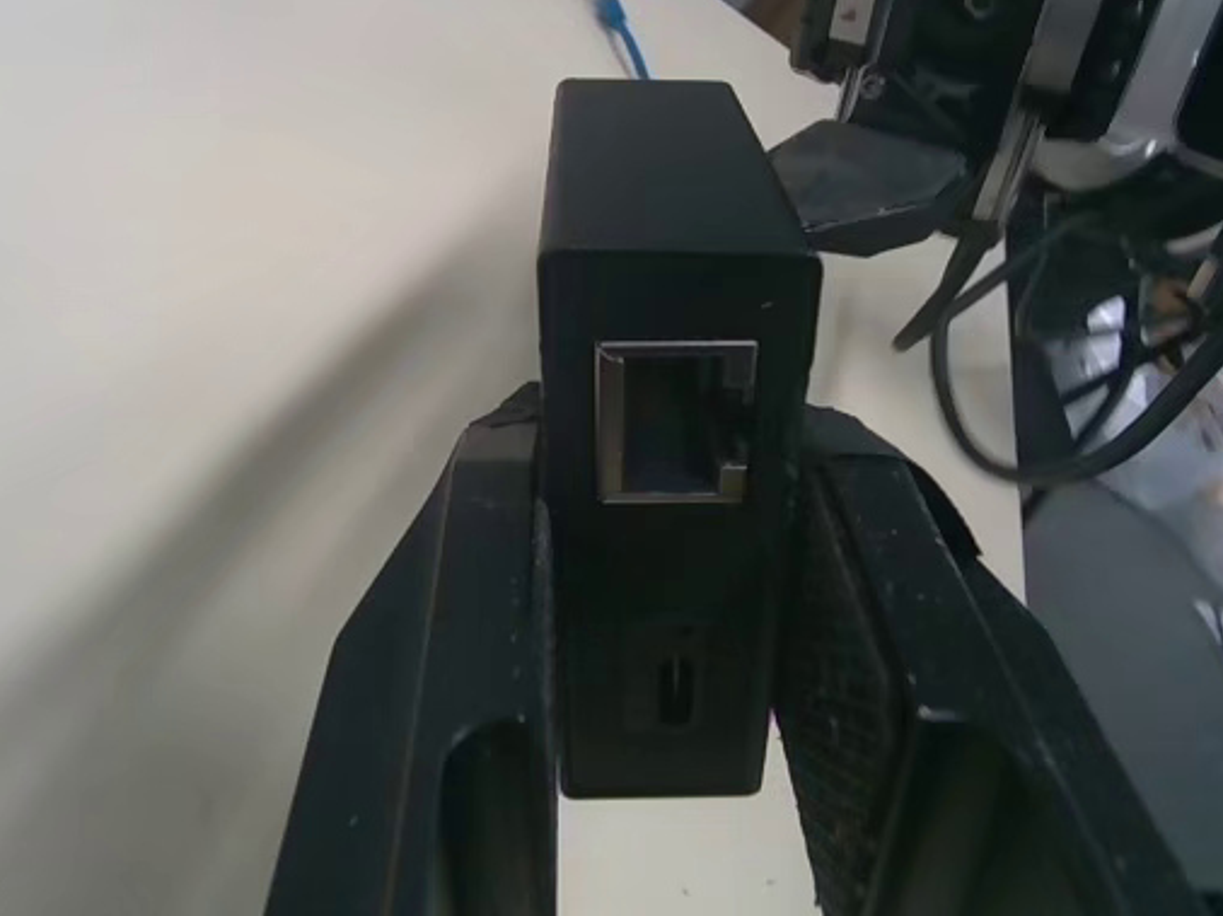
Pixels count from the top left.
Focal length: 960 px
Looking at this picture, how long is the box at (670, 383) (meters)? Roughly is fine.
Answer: Approx. 0.07m
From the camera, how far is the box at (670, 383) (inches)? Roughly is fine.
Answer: Approx. 3in
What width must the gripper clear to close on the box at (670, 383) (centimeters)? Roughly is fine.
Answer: Approx. 2cm
